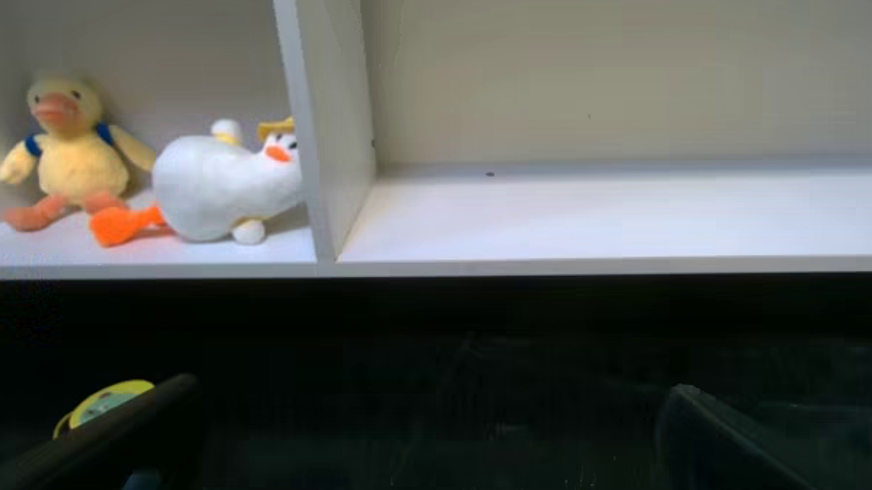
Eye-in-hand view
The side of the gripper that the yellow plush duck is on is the left.
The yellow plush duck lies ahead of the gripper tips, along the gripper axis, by 302 mm.
